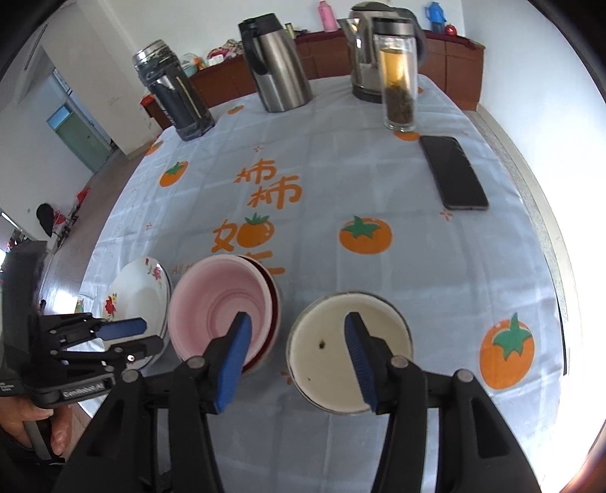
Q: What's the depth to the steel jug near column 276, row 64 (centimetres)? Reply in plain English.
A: From where the picture was taken, the steel jug near column 276, row 64 is about 36.2 centimeters away.
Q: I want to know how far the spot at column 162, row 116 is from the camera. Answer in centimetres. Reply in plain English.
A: Looking through the camera, the spot at column 162, row 116 is about 203.4 centimeters away.
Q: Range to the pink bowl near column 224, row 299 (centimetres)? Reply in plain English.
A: The range from the camera to the pink bowl near column 224, row 299 is 25.9 centimeters.
